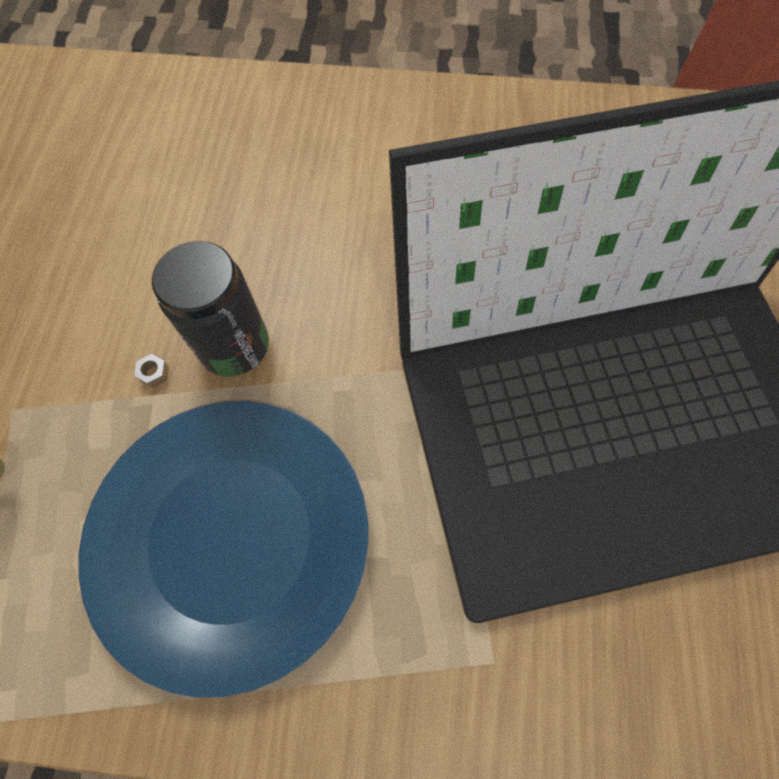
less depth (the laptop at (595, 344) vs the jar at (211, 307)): the jar
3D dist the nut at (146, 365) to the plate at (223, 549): 19.2 centimetres
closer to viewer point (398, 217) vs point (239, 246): point (398, 217)
